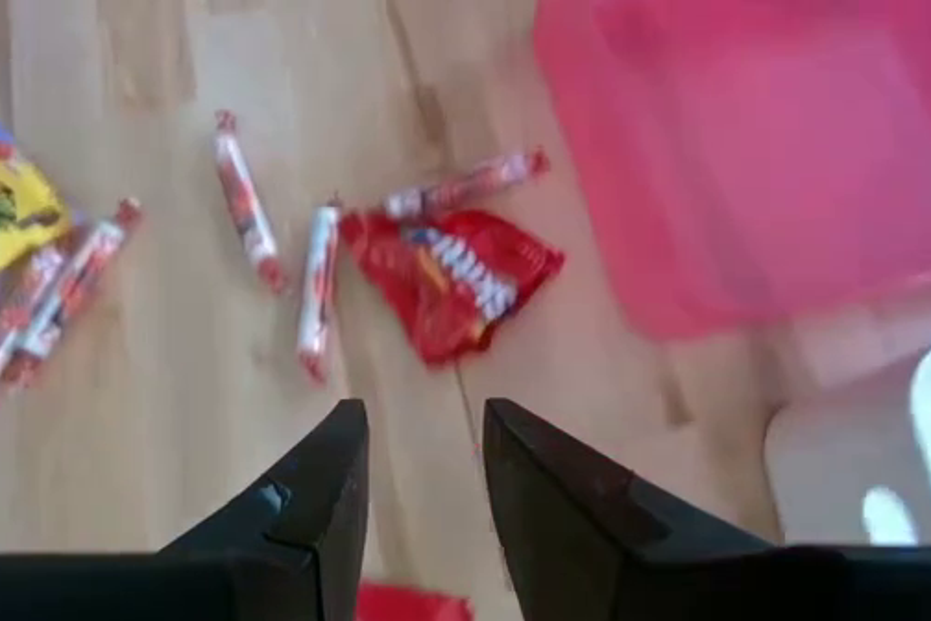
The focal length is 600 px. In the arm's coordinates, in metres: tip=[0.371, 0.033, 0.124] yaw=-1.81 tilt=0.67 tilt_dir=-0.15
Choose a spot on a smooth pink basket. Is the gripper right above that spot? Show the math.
Smooth pink basket: pixel (769, 117)
Where the gripper would land: (434, 479)
Offset right in the image ≈ 0.157 m
Offset up in the image ≈ 0.161 m
Image right, in the arm's axes = (cos(yaw), sin(yaw)) = (cos(-1.81), sin(-1.81)) = (-0.237, -0.972)
Image up, in the arm's axes = (-sin(yaw), cos(yaw)) = (0.972, -0.237)
Move = offset right × image right + offset up × image up = 0.157 × (-0.237, -0.972) + 0.161 × (0.972, -0.237) = (0.119, -0.191) m
Target = tip + move = (0.371, 0.033) + (0.119, -0.191) = (0.490, -0.158) m
Length of the move = √(0.119² + (-0.191)²) = 0.225 m
Lined up (within 0.02 m)? 0.225 ≥ 0.02, so no
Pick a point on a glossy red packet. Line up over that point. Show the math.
Glossy red packet: pixel (457, 268)
Where the gripper would land: (434, 479)
Offset right in the image ≈ 0.010 m
Offset up in the image ≈ 0.079 m
Image right, in the arm's axes = (cos(yaw), sin(yaw)) = (cos(-1.81), sin(-1.81)) = (-0.237, -0.972)
Image up, in the arm's axes = (-sin(yaw), cos(yaw)) = (0.972, -0.237)
Move = offset right × image right + offset up × image up = 0.010 × (-0.237, -0.972) + 0.079 × (0.972, -0.237) = (0.074, -0.028) m
Target = tip + move = (0.371, 0.033) + (0.074, -0.028) = (0.445, 0.005) m
Length of the move = √(0.074² + (-0.028)²) = 0.079 m
Lined up to begin with (within 0.02 m)? 0.079 ≥ 0.02, so no
